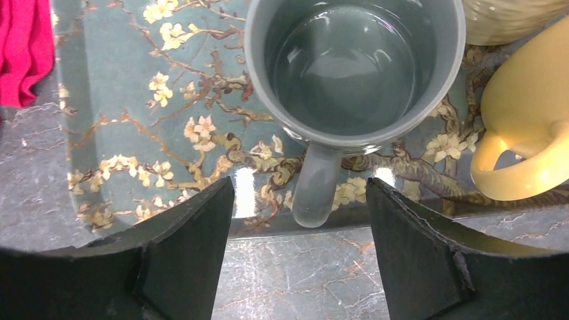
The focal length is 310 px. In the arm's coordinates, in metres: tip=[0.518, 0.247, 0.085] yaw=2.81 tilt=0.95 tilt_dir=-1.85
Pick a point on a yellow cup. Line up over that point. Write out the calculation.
Yellow cup: pixel (545, 94)
Spot straight below the gripper: (298, 183)
Gap right in the image ≈ 0.104 m
Gap up in the image ≈ 0.037 m
Image right, in the arm's axes = (cos(yaw), sin(yaw)) = (cos(2.81), sin(2.81)) = (-0.946, 0.326)
Image up, in the arm's axes = (-sin(yaw), cos(yaw)) = (-0.326, -0.946)
Move = gap right × image right + gap up × image up = 0.104 × (-0.946, 0.326) + 0.037 × (-0.326, -0.946) = (-0.110, -0.001) m
Goal = tip + move = (0.518, 0.247) + (-0.110, -0.001) = (0.408, 0.246) m
Length of the move = √((-0.110)² + (-0.001)²) = 0.110 m
Lined up to begin with (within 0.02 m)? 0.110 ≥ 0.02, so no
